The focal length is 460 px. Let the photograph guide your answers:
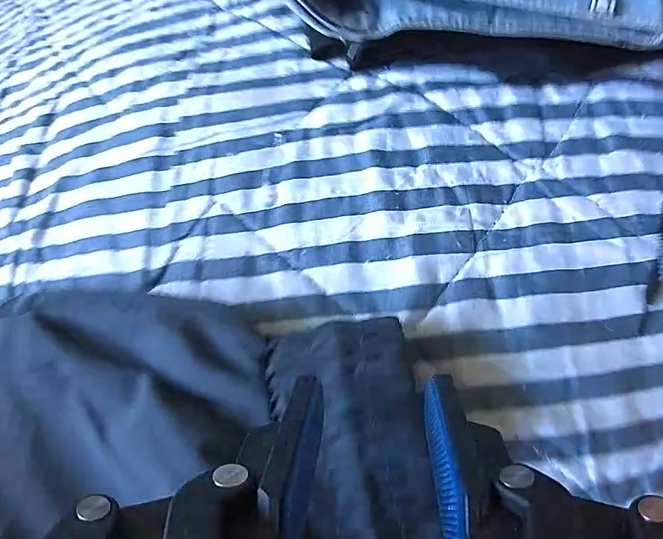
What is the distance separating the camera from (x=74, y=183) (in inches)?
9.46

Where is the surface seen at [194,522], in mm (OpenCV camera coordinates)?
(-23, 40, 64)

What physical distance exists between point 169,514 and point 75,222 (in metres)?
0.212

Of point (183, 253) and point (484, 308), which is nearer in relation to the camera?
point (484, 308)

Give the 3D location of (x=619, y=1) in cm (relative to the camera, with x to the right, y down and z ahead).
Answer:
(12.1, -11.8, 14.6)

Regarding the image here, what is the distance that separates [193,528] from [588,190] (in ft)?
0.625

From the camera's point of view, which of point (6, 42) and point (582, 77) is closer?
point (582, 77)

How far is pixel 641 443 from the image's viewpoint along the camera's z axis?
0.443 ft

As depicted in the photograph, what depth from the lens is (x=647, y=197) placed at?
6.59 inches

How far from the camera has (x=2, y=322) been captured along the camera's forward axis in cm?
19.8

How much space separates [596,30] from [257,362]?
20.0cm

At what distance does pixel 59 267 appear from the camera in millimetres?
222

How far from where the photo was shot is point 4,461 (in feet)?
0.563

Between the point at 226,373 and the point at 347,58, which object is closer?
the point at 226,373

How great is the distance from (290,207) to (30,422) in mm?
162

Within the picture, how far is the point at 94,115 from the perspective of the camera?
25.9 cm

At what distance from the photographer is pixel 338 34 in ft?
0.605
